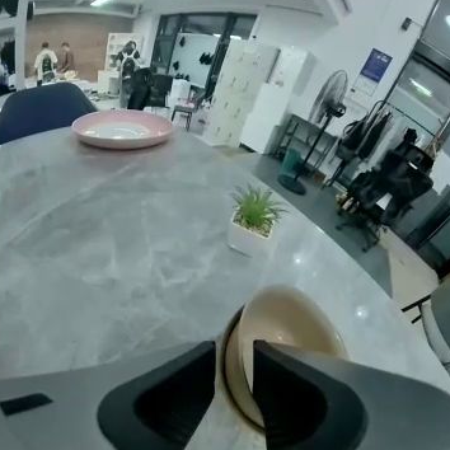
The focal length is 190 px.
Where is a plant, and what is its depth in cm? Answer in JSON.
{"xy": [256, 211], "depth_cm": 22.5}
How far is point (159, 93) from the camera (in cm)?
280.9
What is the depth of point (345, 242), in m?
1.90
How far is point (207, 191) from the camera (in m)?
0.34
